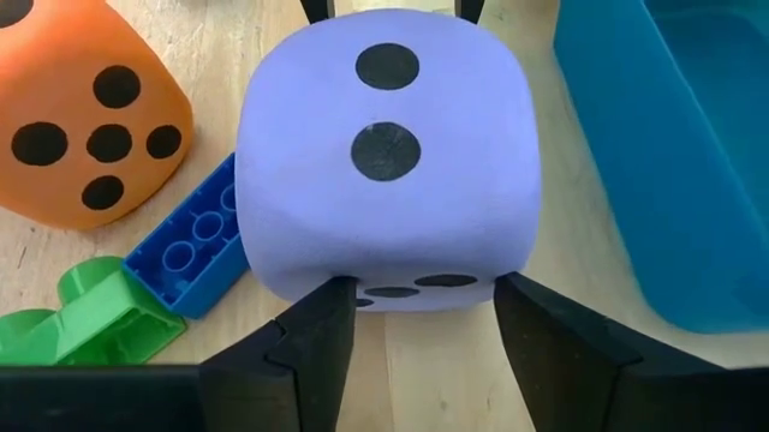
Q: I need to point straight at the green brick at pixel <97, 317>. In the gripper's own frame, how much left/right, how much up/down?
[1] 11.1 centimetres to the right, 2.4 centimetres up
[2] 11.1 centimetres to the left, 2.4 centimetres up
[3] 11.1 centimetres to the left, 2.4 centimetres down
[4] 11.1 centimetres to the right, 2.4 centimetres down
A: 3
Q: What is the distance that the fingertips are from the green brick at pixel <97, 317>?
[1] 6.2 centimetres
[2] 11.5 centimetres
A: 2
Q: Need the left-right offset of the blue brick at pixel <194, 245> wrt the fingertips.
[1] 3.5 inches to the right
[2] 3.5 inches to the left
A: 2
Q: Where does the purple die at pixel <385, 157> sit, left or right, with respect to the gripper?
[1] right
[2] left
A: 2
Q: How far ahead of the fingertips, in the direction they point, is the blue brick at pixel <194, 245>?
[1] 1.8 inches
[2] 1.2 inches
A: 1
